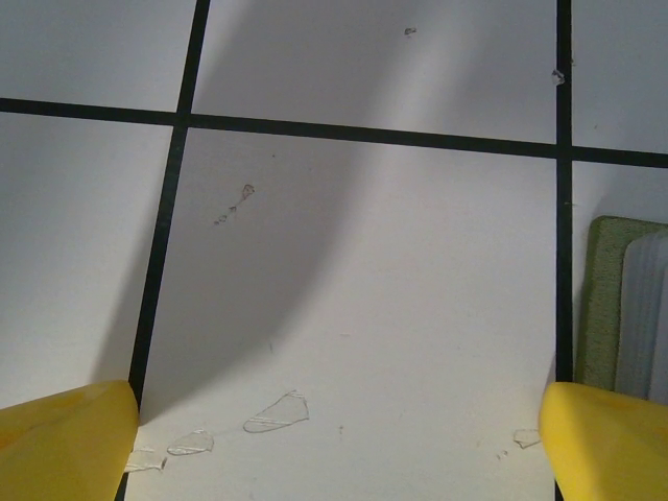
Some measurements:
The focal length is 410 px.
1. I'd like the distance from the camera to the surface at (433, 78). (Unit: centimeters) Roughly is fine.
11 cm
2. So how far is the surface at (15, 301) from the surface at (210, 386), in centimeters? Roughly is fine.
5 cm
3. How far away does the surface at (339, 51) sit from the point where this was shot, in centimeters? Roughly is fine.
11 cm
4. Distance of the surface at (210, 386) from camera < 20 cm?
yes
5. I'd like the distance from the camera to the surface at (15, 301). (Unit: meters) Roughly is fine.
0.10 m
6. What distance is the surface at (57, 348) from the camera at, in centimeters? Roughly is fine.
10 cm
